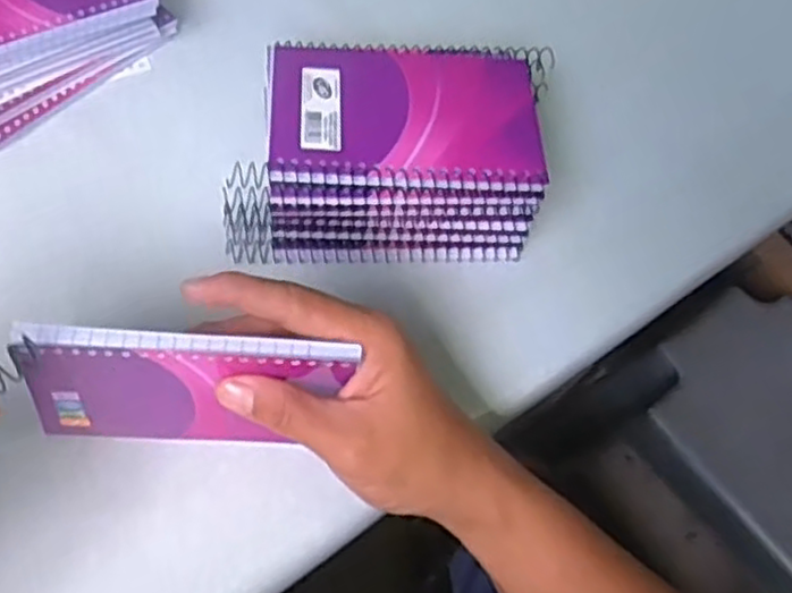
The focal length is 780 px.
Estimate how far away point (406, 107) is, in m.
0.379
